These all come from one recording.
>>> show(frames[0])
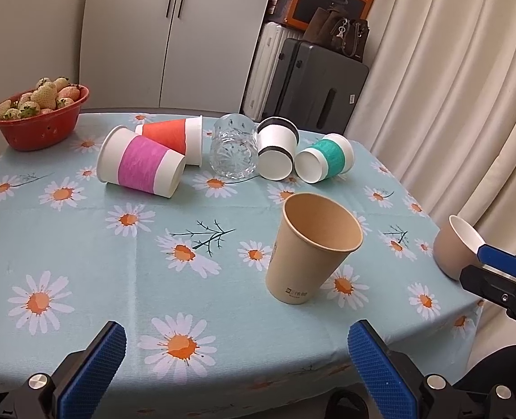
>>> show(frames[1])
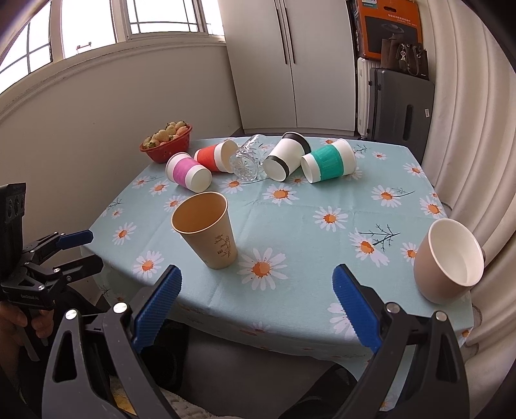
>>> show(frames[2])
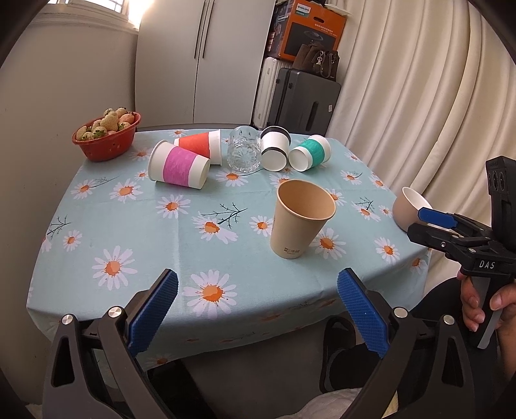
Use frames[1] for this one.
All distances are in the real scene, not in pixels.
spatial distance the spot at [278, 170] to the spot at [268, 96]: 1.416 m.
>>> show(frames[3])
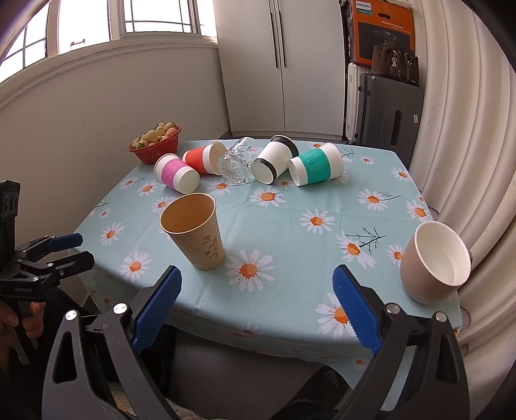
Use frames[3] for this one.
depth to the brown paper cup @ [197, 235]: 0.206 m.
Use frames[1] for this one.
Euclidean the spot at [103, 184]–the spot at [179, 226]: 0.701 m.
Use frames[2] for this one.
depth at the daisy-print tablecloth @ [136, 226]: 0.252 m.
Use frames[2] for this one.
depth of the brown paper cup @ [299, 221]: 0.203 m.
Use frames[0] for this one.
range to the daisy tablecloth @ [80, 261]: 0.222 m.
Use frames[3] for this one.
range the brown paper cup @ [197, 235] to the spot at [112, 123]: 0.833 m.
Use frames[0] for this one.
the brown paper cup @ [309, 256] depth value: 0.204 m.
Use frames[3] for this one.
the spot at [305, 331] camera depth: 0.187 m.
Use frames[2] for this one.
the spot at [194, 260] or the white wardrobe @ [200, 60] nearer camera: The spot at [194, 260].
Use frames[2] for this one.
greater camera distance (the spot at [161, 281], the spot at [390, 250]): The spot at [390, 250].
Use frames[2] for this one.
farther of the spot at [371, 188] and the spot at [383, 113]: The spot at [383, 113].
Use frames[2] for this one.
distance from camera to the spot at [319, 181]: 0.424 m.
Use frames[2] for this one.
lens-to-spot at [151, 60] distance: 0.982 m.
